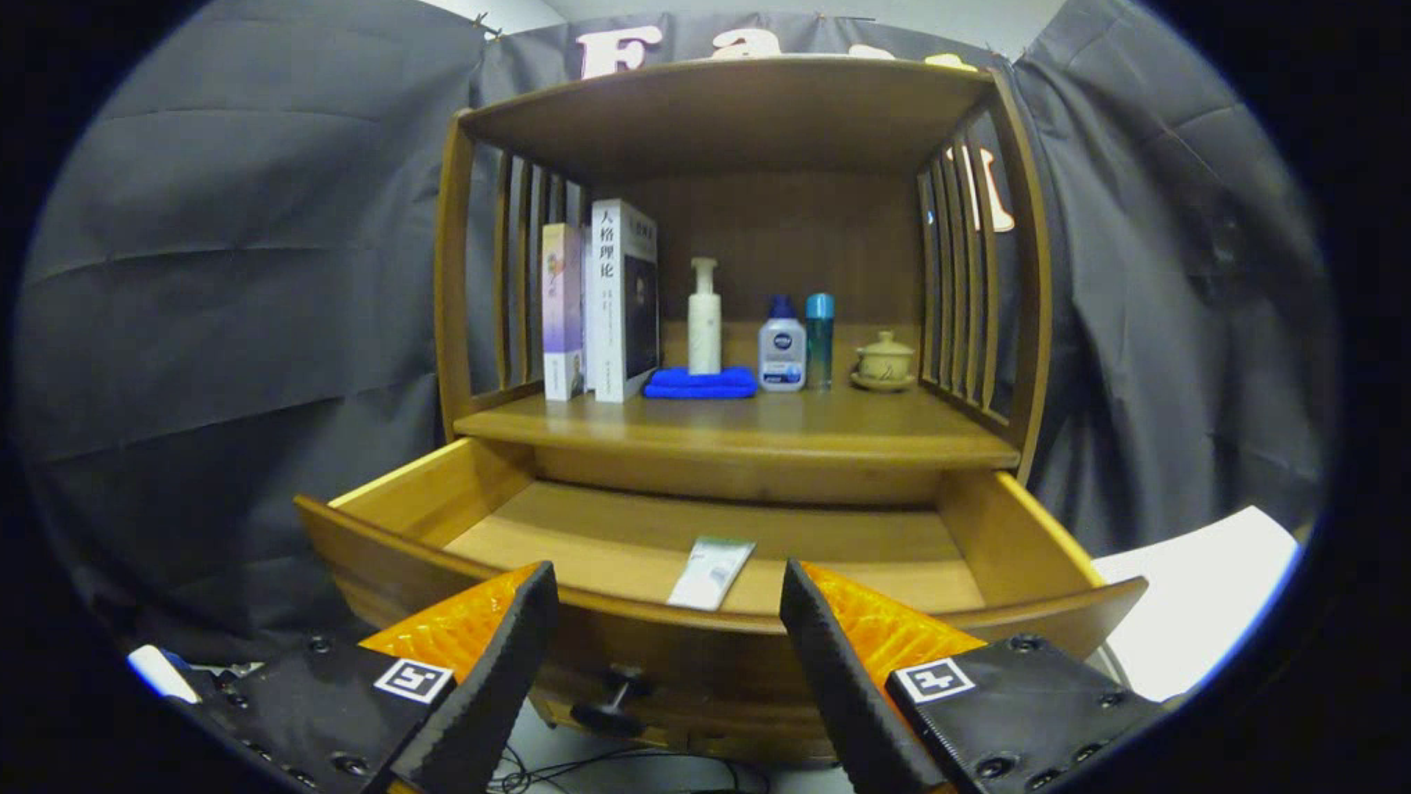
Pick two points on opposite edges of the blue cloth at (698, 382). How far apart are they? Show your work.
Actual span ≈ 12.6 cm
Edges: (647, 382), (755, 382)
Span in the image = 755 - 647 = 108 px
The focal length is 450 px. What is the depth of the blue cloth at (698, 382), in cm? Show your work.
Distance from the camera = focal length · actual span / span in the image = 450 · 12.6 / 108 = 52.5 cm
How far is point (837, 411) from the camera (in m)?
0.445
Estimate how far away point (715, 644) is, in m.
0.149
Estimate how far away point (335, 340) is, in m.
0.689
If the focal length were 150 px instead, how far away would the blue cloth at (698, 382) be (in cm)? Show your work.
Distance from the camera = focal length · actual span / span in the image = 150 · 12.6 / 108 = 17.5 cm
